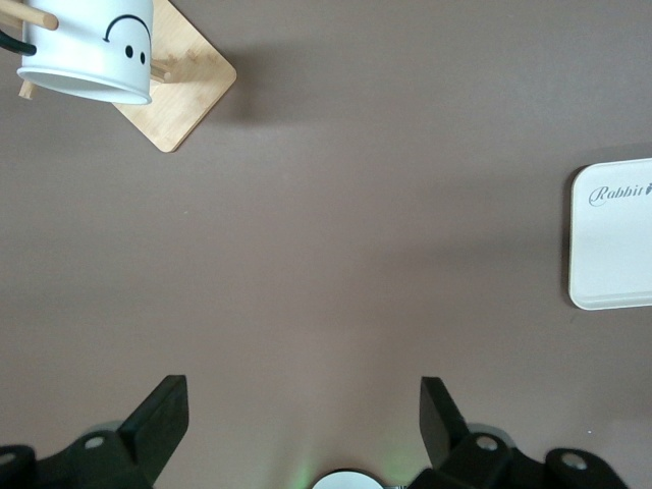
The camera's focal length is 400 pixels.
Q: How much distance separates the camera from the spot at <486, 311>?
A: 0.619 m.
Q: depth of the spot at <155, 151>
A: 0.589 m.
Q: For the log: distance between the spot at <486, 311> and the spot at <155, 151>?
A: 0.564 m.
